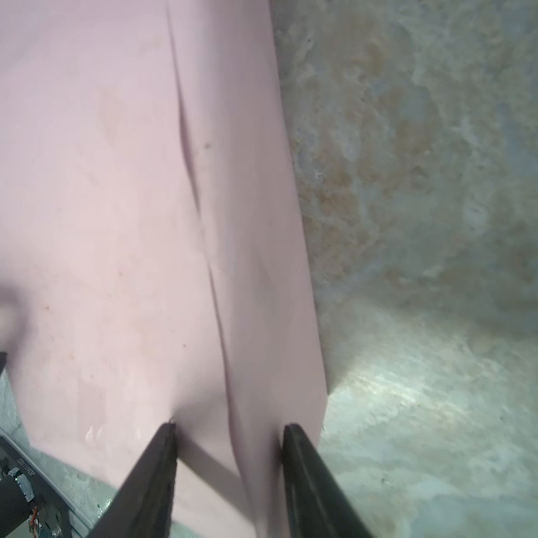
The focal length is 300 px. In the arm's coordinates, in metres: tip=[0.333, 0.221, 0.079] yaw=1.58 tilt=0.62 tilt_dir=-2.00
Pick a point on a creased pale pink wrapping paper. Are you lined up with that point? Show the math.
Creased pale pink wrapping paper: at (122, 159)
Going straight down, the gripper lands at: (235, 441)
Error right in the image ~ -0.025 m
Error up in the image ~ 0.078 m
Image right, in the arm's axes = (cos(yaw), sin(yaw)) = (cos(1.58), sin(1.58)) = (-0.009, 1.000)
Image up, in the arm's axes = (-sin(yaw), cos(yaw)) = (-1.000, -0.009)
Move = error right * image right + error up * image up = -0.025 * (-0.009, 1.000) + 0.078 * (-1.000, -0.009) = (-0.078, -0.026) m
Target = tip + move = (0.333, 0.221) + (-0.078, -0.026) = (0.255, 0.195) m
Distance to move = sqrt((-0.078)**2 + (-0.026)**2) = 0.082 m
Lined up (within 0.02 m)? 0.082 >= 0.02, so no
